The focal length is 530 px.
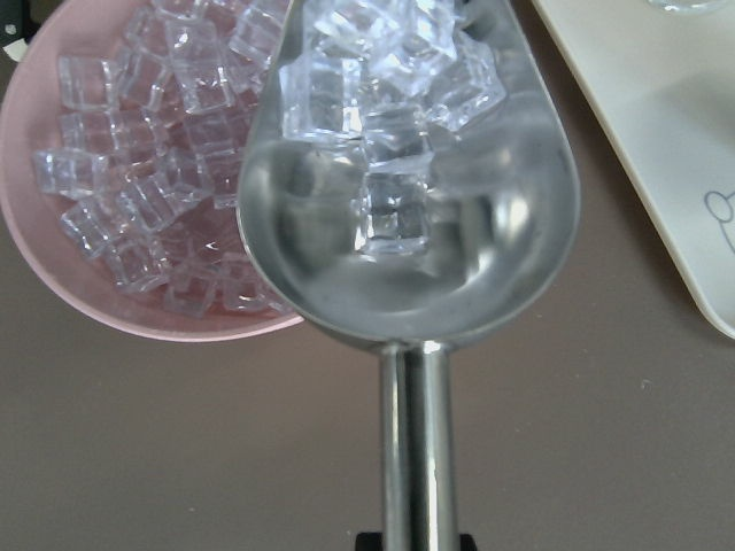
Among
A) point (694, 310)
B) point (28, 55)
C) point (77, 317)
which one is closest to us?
point (28, 55)

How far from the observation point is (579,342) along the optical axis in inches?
11.18

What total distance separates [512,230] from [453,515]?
92 millimetres

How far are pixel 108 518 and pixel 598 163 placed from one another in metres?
0.334

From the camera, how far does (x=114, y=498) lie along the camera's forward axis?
0.282 m

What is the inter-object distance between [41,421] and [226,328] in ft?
0.534

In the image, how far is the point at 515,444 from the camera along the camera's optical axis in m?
0.274

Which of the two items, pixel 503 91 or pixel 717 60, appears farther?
pixel 717 60

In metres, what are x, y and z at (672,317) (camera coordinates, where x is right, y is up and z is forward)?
(0.162, -0.023, 0.284)

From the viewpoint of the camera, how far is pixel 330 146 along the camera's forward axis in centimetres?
17.7

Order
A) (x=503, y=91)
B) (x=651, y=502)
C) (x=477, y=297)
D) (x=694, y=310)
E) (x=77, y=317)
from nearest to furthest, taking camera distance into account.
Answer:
(x=477, y=297) → (x=503, y=91) → (x=651, y=502) → (x=694, y=310) → (x=77, y=317)

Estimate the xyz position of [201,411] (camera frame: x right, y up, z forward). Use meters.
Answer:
(-0.091, -0.075, 0.290)

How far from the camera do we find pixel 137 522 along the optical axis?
27.8 cm

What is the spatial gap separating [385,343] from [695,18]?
12.64 inches

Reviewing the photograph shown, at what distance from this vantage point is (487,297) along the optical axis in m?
0.161

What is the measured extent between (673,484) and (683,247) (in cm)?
12.3

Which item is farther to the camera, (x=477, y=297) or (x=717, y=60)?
(x=717, y=60)

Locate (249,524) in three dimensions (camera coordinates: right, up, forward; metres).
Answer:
(-0.061, -0.129, 0.274)

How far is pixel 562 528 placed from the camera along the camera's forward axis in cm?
26.2

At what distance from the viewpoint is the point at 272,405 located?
0.288 metres

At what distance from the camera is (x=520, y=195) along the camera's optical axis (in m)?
0.177

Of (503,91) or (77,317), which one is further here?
(77,317)

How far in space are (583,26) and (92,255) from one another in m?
0.311
